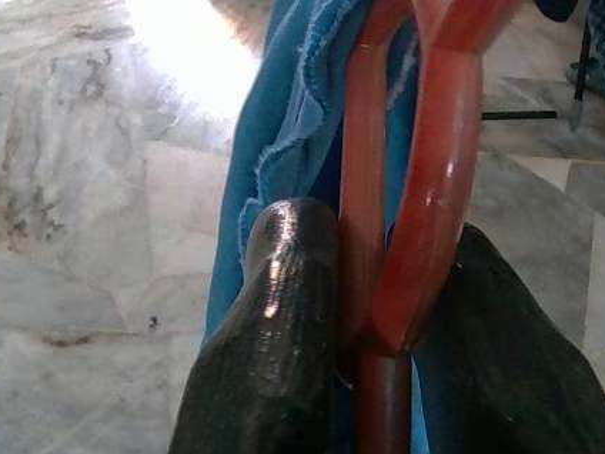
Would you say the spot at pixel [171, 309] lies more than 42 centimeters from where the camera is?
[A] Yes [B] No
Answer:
A
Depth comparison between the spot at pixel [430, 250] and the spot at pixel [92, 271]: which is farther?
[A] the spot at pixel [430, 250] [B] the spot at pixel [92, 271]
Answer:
B
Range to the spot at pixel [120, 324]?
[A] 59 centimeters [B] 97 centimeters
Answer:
B
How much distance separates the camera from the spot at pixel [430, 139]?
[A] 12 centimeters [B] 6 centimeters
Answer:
B
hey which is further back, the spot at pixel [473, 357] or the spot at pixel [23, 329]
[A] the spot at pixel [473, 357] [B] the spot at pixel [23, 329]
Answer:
B
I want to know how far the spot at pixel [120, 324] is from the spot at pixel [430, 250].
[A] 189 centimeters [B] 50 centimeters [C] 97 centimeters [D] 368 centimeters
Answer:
C
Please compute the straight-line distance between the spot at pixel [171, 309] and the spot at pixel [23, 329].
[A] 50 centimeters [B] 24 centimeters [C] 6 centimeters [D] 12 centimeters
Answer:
B
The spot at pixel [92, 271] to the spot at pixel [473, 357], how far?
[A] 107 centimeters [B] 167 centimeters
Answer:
A
